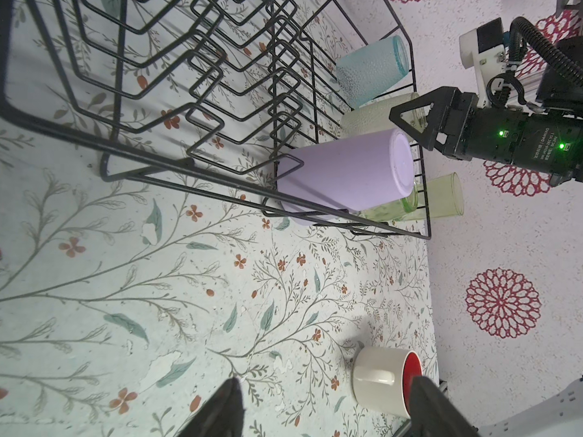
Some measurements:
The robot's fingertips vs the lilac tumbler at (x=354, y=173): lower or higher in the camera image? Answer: lower
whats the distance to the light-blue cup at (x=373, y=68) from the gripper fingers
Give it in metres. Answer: approx. 0.437 m
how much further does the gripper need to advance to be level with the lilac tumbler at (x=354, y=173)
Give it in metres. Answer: approx. 0.190 m
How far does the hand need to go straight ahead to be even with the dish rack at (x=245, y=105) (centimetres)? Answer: approx. 28.3 cm
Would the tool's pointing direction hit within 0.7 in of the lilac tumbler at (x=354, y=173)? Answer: no
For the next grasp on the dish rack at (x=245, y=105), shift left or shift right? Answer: left
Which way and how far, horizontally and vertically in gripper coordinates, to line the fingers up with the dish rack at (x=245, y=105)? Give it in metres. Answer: left 0.092 m, up 0.073 m
